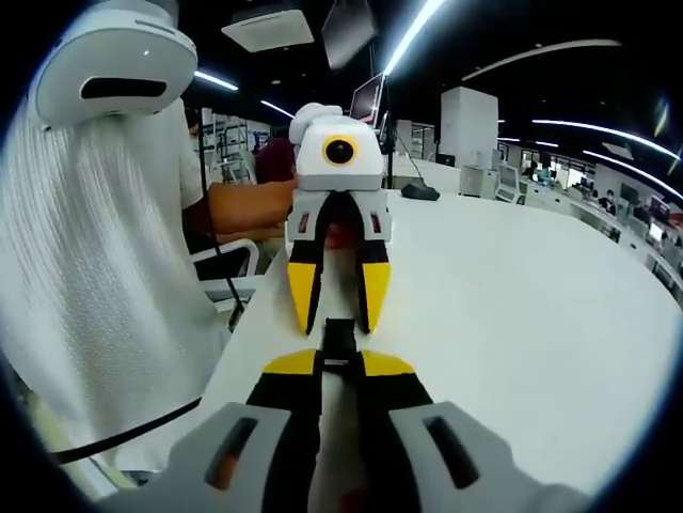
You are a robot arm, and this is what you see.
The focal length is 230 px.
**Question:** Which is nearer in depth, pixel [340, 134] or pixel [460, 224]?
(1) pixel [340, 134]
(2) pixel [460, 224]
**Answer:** (1) pixel [340, 134]

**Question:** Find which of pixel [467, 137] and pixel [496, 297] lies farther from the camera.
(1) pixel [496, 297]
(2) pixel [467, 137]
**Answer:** (2) pixel [467, 137]

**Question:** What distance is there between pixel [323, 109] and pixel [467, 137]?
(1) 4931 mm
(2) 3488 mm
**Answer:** (1) 4931 mm

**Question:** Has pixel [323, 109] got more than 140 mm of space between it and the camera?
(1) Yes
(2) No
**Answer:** (1) Yes

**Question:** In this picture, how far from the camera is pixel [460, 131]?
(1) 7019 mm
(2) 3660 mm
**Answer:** (2) 3660 mm

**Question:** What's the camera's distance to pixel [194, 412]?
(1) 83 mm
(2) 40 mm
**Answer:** (1) 83 mm

